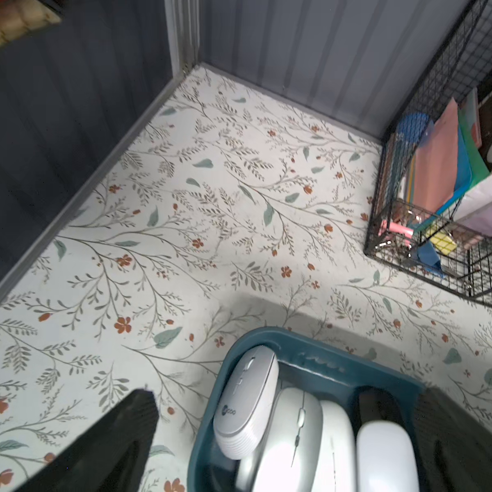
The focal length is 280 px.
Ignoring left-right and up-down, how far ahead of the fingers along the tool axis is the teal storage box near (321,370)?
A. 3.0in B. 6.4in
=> B.
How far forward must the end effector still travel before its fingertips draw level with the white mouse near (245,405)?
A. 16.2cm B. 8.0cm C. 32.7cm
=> B.
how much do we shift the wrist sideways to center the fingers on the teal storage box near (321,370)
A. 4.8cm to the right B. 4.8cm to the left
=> A.
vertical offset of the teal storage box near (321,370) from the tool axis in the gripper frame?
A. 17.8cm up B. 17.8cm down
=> B.
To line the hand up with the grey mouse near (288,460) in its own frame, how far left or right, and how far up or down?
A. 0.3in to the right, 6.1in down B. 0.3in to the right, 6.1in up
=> A.
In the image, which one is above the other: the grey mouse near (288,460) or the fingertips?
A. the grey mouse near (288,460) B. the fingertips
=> B.
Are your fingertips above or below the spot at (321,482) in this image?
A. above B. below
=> A.
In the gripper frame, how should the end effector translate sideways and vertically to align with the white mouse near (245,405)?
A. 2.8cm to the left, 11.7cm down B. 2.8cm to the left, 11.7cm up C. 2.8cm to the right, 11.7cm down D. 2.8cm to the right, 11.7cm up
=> A.
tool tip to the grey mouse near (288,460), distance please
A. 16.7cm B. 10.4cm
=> A.
